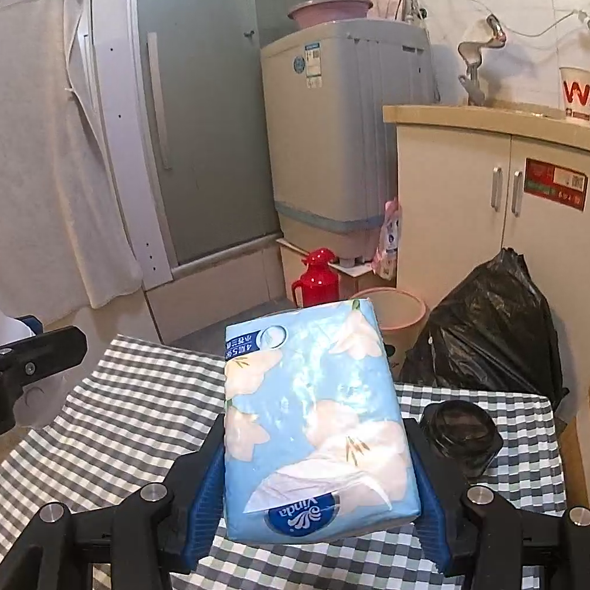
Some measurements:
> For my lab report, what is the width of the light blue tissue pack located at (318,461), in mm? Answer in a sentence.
Width-wise, the light blue tissue pack located at (318,461) comes in at 50 mm.
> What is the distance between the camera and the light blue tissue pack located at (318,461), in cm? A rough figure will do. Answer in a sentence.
From where the picture was taken, the light blue tissue pack located at (318,461) is about 9 cm away.
